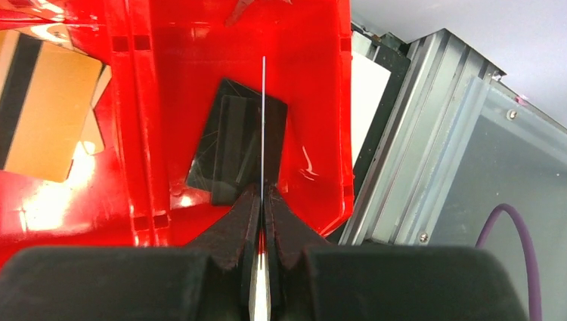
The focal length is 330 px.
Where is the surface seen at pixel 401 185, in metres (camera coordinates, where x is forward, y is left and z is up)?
(0.326, -0.115, -0.024)

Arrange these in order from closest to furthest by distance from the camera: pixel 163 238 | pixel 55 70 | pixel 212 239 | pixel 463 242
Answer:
pixel 212 239, pixel 163 238, pixel 55 70, pixel 463 242

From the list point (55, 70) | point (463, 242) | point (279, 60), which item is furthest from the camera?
point (463, 242)

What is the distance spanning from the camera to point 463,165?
1.144ft

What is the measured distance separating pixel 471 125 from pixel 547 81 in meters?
0.077

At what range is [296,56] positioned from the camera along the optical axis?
23.3 centimetres

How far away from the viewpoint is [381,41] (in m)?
0.334

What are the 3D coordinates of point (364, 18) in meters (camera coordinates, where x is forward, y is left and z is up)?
(0.320, -0.079, 0.139)

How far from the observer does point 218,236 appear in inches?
3.39

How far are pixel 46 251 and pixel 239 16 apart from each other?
19.0 centimetres

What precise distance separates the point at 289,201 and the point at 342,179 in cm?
7.0

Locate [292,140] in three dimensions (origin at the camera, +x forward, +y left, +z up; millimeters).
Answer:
(264, -7, 16)

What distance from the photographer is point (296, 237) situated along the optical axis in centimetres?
8.6

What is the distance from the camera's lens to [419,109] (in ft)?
1.052

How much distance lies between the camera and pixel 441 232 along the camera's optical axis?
0.353 meters

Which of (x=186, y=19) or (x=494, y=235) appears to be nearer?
(x=186, y=19)

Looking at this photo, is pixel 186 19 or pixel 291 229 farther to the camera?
pixel 186 19

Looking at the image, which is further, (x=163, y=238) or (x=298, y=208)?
(x=298, y=208)

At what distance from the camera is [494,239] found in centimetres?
38.0

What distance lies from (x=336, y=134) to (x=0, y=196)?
0.725 ft

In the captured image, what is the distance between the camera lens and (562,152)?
0.402 metres

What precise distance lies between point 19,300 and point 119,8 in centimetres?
15.3

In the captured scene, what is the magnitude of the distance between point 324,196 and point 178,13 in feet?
0.496
